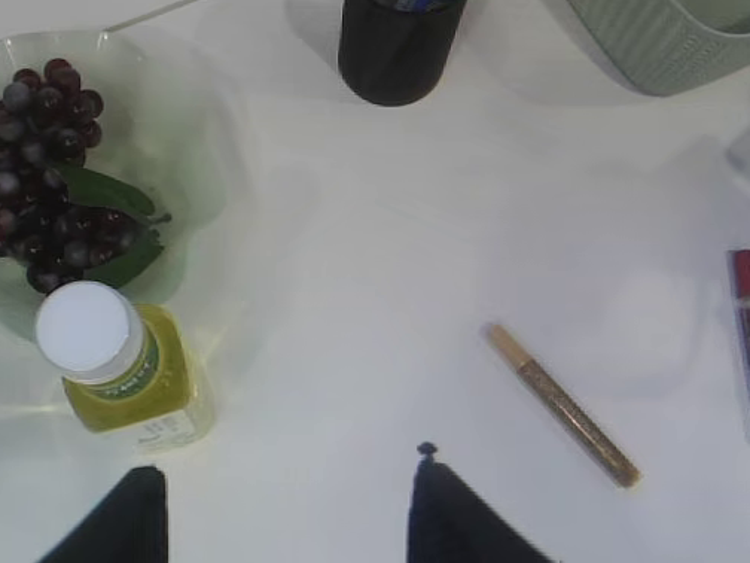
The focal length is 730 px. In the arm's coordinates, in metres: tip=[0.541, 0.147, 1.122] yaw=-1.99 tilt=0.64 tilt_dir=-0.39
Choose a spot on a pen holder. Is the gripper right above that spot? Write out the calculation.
Pen holder: at (396, 42)
Going straight down, the gripper lands at: (288, 523)
Error right in the picture ≈ 0.068 m
Error up in the picture ≈ 0.303 m
Picture right, in the arm's axes = (cos(yaw), sin(yaw)) = (cos(-1.99), sin(-1.99)) = (-0.407, -0.913)
Picture up, in the arm's axes = (-sin(yaw), cos(yaw)) = (0.913, -0.407)
Move = error right · picture right + error up · picture up = 0.068 · (-0.407, -0.913) + 0.303 · (0.913, -0.407) = (0.249, -0.185) m
Target = tip + move = (0.541, 0.147) + (0.249, -0.185) = (0.790, -0.038) m
Distance to move = √(0.249² + (-0.185)²) = 0.310 m
Lined up (within 0.02 m)? 0.310 ≥ 0.02, so no
